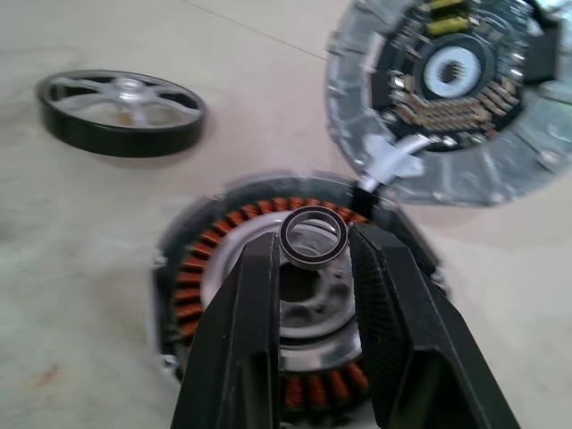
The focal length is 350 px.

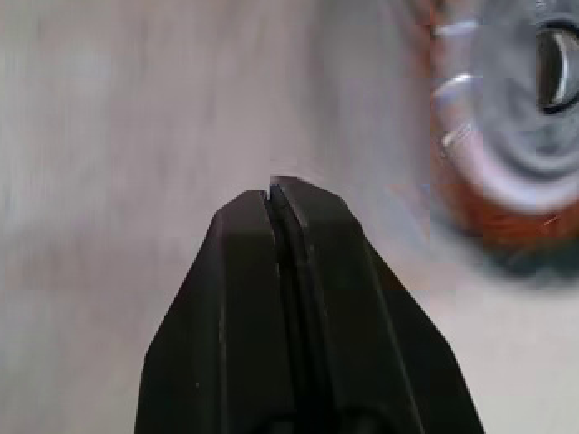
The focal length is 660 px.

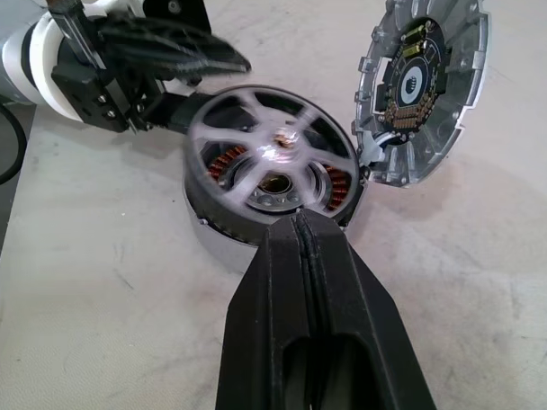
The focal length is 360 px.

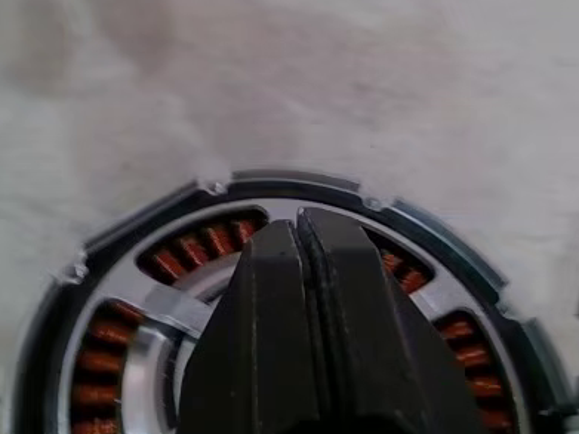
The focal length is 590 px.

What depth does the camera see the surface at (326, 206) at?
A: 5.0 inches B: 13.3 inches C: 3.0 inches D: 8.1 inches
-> A
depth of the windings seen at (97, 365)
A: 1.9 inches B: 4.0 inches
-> B
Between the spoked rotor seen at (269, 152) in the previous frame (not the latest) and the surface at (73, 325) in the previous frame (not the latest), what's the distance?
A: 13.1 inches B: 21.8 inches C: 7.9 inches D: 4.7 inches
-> D
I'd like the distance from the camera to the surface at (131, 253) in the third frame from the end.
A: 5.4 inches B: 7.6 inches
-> A
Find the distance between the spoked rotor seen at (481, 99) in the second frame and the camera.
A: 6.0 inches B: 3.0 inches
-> A
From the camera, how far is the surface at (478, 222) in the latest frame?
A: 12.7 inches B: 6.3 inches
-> B
